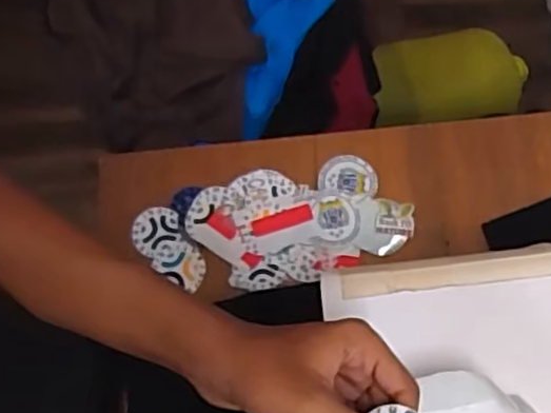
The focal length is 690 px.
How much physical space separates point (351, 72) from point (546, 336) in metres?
0.55

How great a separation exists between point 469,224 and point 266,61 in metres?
0.38

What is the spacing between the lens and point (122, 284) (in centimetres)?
41.8

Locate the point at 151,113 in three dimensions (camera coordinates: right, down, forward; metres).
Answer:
(-0.166, -0.129, 0.962)

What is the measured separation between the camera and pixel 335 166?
78.5 cm

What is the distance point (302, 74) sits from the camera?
1020 mm

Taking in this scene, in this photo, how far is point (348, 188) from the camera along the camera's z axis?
0.78 metres

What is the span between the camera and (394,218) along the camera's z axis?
0.75 m

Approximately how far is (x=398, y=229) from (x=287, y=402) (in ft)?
1.31

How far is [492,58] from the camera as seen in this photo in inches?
60.50

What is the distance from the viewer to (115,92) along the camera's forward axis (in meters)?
0.95

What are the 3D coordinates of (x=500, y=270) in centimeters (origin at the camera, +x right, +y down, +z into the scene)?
(19.3, 5.4, 57.4)

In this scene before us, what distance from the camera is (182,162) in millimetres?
800

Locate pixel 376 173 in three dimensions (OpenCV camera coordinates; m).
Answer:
(0.118, -0.039, 0.784)

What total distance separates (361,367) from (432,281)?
0.19m

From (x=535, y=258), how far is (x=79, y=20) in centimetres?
70.6

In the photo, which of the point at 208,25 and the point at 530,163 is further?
the point at 208,25

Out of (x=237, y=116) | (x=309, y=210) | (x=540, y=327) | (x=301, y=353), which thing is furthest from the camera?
(x=237, y=116)

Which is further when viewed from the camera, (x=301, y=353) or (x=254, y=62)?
(x=254, y=62)

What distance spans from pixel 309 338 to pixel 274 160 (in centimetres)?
41.0

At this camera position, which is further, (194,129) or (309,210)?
(194,129)

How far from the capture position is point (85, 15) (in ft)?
3.24

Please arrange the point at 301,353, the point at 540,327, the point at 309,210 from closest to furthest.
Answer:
1. the point at 301,353
2. the point at 540,327
3. the point at 309,210
